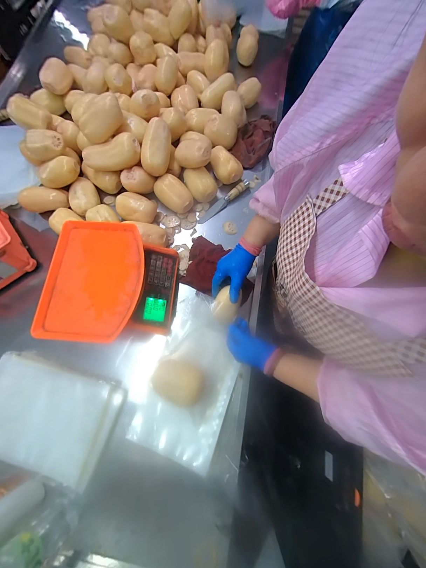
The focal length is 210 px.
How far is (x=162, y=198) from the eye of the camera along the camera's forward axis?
2.068 feet

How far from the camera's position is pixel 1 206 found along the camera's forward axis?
64.5cm

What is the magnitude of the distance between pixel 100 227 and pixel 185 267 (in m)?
0.236

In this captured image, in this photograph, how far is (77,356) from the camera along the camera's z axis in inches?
21.30

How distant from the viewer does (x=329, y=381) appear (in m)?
0.350

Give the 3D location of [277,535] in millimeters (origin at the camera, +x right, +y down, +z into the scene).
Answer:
(189, 734, 612)

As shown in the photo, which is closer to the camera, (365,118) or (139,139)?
(365,118)

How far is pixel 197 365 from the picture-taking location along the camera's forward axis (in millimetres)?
503

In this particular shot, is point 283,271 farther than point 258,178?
No

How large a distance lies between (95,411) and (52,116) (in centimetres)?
85.7

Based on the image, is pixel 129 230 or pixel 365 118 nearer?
pixel 365 118

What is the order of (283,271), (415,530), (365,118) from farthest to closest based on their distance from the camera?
(415,530)
(283,271)
(365,118)

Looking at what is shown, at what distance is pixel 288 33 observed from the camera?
30.75 inches

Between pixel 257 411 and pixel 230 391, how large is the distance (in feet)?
0.920

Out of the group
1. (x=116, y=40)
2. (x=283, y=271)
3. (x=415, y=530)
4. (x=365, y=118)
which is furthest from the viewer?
(x=116, y=40)

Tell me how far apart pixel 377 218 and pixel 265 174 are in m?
0.594

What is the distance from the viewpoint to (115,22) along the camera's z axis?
25.75 inches

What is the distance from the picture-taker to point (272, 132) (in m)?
0.675

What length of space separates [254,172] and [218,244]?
284 millimetres

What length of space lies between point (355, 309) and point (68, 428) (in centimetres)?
63.1

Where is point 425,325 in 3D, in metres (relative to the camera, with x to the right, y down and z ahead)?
(0.179, 0.035, 0.177)

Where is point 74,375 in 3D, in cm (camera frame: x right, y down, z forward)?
(-34.8, 23.0, 52.6)

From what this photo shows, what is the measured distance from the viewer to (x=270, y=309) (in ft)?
2.173
